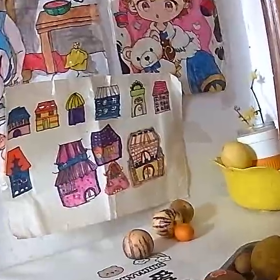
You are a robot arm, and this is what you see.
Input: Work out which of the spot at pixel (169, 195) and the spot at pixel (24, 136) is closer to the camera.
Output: The spot at pixel (24, 136)
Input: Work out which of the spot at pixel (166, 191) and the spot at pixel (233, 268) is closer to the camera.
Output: The spot at pixel (233, 268)
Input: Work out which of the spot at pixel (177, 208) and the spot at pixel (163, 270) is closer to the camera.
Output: The spot at pixel (163, 270)
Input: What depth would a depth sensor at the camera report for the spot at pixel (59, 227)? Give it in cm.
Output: 62.9 cm
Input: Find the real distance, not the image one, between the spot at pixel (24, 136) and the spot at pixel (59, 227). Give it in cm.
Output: 16.5 cm
